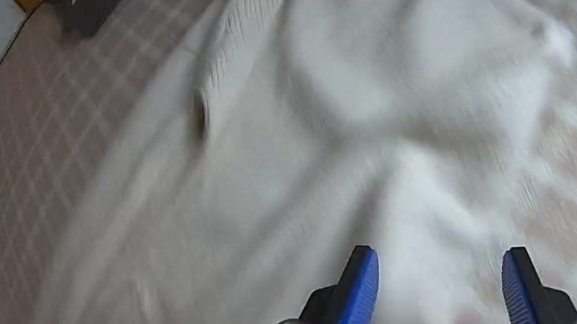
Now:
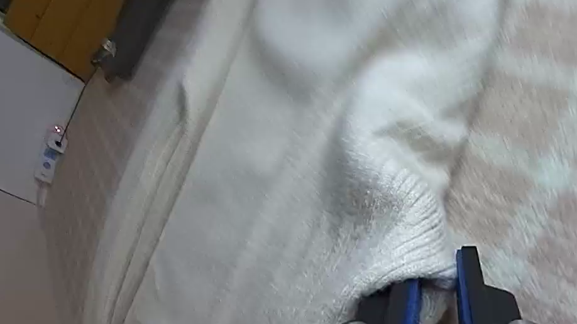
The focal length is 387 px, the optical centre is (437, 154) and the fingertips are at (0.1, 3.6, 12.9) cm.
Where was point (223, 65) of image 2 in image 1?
[245, 84]
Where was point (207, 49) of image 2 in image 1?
[232, 62]
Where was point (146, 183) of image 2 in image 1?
[136, 197]
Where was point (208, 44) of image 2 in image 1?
[233, 57]
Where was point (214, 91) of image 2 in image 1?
[233, 112]
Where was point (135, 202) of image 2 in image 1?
[121, 217]
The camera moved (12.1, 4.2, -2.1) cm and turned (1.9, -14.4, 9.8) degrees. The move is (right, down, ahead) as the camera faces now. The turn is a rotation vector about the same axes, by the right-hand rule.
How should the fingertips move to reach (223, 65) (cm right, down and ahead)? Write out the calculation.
In image 1: (245, 84)
Lens distortion: too large to triangulate
Depth: about 25.3 cm
Right of the camera: about -16.1 cm
Down from the camera: about -6.7 cm
From the fingertips = (right, down, depth) - fingertips = (-16.1, -6.7, 25.3) - (0.1, 3.6, 12.9) = (-16.2, -10.3, 12.4) cm
If I closed now, would that point be between the fingertips? no
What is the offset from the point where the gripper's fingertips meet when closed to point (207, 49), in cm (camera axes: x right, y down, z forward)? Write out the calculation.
In image 1: (232, 62)
Lens distortion: too large to triangulate
Depth: about 25.8 cm
Right of the camera: about -18.2 cm
Down from the camera: about -8.3 cm
From the fingertips = (right, down, depth) - fingertips = (-18.2, -8.3, 25.8) - (0.1, 3.6, 12.9) = (-18.3, -11.9, 12.9) cm
If I closed now, would that point be between the fingertips? no
